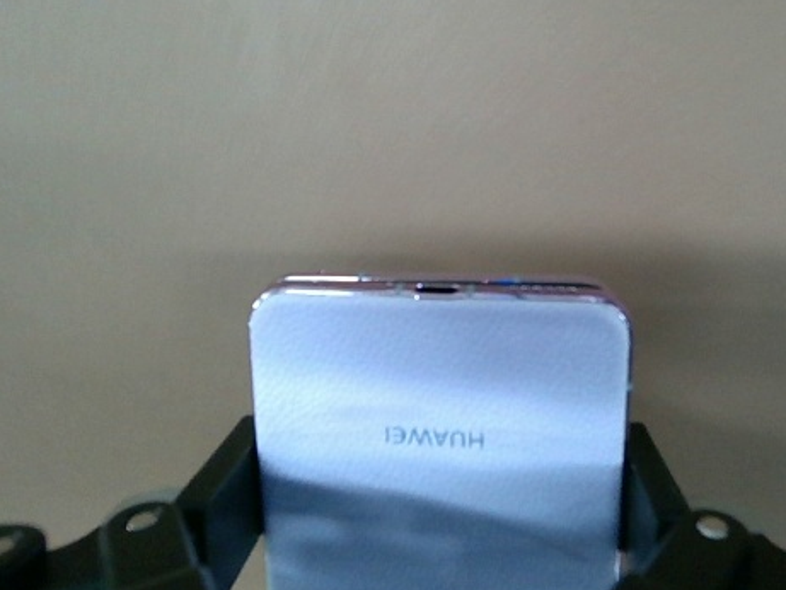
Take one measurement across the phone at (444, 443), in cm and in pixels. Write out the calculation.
True size ≈ 7.3 cm
Edges: (258, 443), (623, 443)
Size in the image = 623 − 258 = 365 px
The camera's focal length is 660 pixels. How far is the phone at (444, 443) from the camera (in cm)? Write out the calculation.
Distance = focal length × true size ÷ size in the image = 660 × 7.3 ÷ 365 = 13.2 cm
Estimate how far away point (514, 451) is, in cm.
13.0
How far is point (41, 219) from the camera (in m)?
0.190
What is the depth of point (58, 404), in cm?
19.4
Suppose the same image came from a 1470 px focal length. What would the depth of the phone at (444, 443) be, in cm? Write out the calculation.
Distance = focal length × true size ÷ size in the image = 1470 × 7.3 ÷ 365 = 29.4 cm
